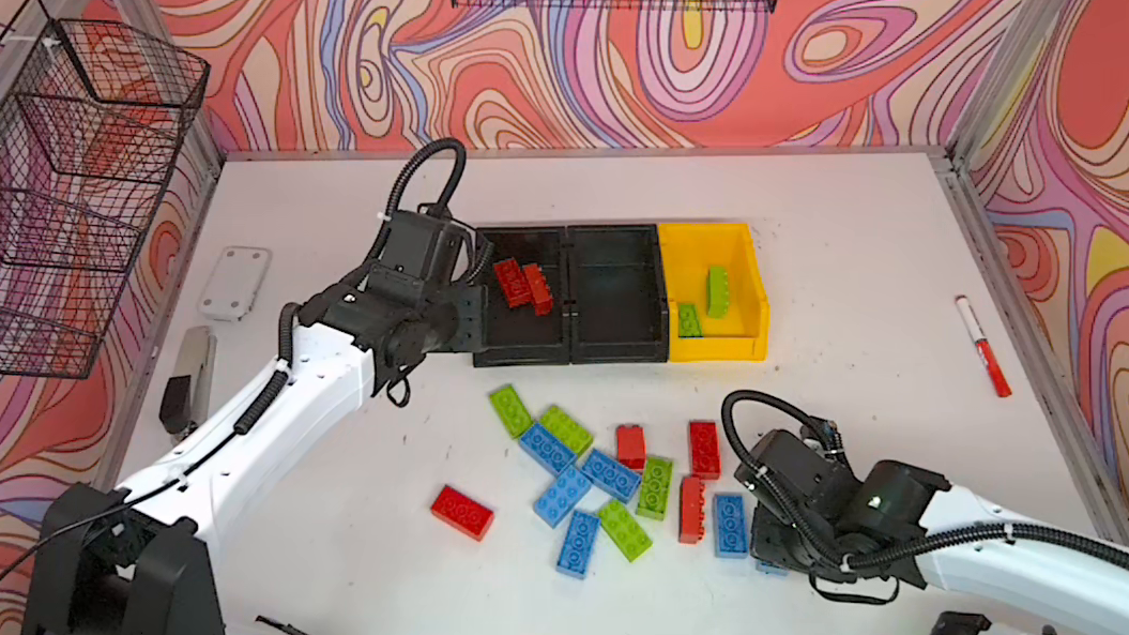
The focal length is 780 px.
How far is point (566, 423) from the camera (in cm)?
93.3
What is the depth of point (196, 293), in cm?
106.0
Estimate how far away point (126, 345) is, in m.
1.027
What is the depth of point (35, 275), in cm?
76.4
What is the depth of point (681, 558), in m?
0.848
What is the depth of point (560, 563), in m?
0.828
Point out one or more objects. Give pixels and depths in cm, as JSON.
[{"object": "white plastic plate", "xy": [239, 275], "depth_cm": 107.3}, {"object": "yellow bin", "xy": [688, 262], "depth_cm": 111.2}]
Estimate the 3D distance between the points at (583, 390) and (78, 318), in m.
0.547
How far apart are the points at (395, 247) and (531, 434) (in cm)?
36.0
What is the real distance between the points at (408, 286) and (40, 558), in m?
0.303
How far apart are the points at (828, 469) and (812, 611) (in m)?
0.257
